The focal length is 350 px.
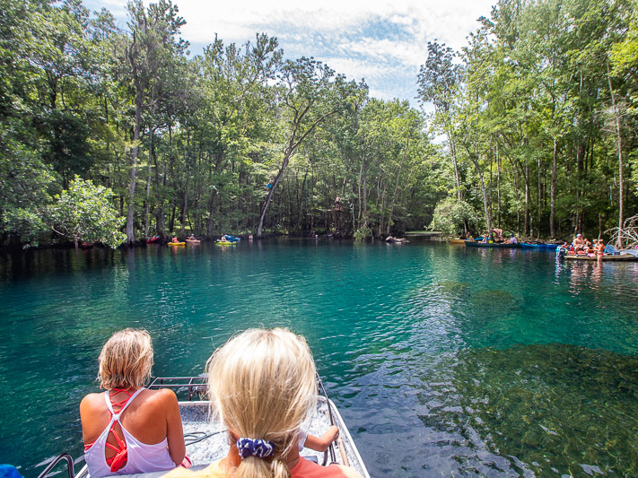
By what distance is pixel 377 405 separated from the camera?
235 inches

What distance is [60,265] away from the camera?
69.2 ft

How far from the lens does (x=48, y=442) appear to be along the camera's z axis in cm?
514

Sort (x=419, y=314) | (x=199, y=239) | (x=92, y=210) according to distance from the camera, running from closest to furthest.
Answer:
(x=419, y=314)
(x=92, y=210)
(x=199, y=239)

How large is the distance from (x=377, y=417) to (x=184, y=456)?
12.0 feet

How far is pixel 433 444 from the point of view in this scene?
16.3 ft

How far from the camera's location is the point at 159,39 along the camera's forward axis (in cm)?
3290

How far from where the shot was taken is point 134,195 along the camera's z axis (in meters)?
34.2

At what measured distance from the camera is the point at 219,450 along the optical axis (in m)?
3.90

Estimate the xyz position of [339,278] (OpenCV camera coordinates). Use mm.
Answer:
(1080, 2029, 17821)

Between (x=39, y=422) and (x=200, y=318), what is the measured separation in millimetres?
5336

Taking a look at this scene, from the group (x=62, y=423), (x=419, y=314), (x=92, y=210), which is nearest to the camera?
(x=62, y=423)

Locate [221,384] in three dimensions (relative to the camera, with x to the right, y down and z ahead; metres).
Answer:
(-0.35, 0.53, 1.27)

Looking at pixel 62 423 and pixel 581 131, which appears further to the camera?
pixel 581 131

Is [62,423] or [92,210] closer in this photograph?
[62,423]

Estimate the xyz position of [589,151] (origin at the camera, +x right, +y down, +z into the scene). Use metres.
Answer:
(26.87, -8.72, 33.60)

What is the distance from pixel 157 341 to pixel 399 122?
39.5 meters

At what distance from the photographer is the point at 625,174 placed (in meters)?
27.1

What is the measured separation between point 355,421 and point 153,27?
38.8 metres

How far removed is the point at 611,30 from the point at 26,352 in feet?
126

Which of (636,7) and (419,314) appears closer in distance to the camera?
(419,314)

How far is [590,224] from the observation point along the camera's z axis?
32.2m

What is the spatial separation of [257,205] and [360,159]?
62.5 ft
